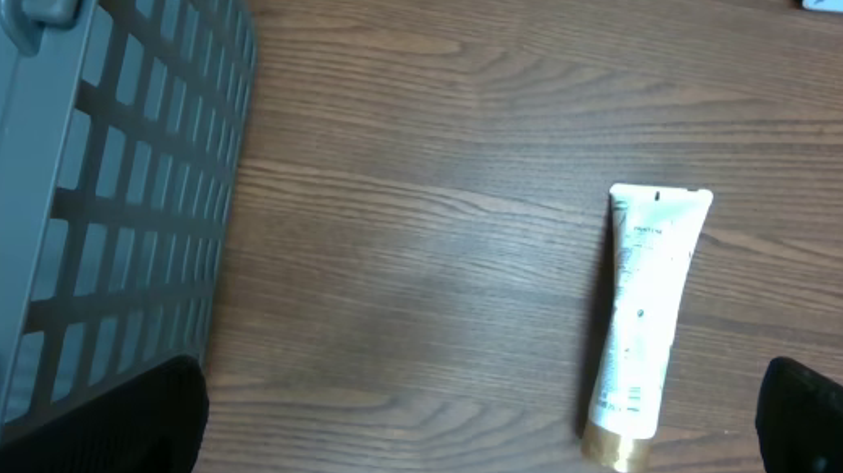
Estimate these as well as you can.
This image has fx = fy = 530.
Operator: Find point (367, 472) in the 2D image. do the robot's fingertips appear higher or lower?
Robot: higher
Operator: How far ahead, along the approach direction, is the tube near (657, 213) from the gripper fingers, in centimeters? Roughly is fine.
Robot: 28 centimeters
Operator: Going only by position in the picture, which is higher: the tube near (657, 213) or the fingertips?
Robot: the tube near (657, 213)
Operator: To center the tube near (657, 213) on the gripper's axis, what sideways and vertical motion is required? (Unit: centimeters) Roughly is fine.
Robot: 14 centimeters to the right, 11 centimeters down
